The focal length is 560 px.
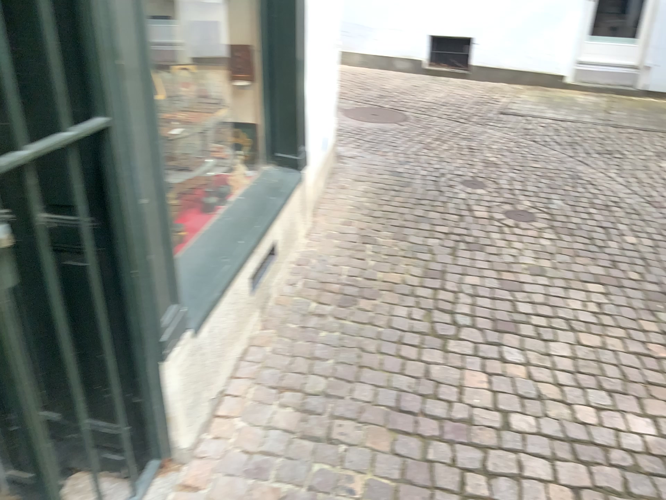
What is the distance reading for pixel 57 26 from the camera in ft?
3.95

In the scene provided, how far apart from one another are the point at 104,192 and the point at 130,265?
19 cm

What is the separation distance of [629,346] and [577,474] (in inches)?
35.4

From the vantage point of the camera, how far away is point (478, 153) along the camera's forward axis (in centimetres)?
498

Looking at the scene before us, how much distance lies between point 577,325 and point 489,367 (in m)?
0.61

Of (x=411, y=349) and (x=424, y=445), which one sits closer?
(x=424, y=445)

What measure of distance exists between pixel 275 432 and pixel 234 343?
0.42 meters

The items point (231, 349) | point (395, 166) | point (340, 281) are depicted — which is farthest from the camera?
point (395, 166)

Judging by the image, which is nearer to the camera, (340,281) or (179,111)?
(179,111)

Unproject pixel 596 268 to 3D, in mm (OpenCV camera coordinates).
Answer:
(1500, 100, 3104)

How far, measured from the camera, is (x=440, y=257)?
10.2ft

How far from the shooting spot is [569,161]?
16.2ft

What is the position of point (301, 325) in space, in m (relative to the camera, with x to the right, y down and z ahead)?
(-0.11, 0.33, 2.45)

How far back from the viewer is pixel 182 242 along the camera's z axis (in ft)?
7.36

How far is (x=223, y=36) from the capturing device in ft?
9.25

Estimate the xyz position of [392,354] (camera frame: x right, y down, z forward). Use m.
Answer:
(0.27, 0.43, 2.30)

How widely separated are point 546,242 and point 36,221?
2841mm

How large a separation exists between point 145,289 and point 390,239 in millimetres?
2035

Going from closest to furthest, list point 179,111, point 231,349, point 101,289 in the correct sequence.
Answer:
1. point 101,289
2. point 231,349
3. point 179,111

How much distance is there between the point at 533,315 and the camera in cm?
263

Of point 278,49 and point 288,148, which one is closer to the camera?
point 278,49

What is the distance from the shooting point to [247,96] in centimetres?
294

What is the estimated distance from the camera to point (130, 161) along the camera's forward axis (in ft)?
4.35
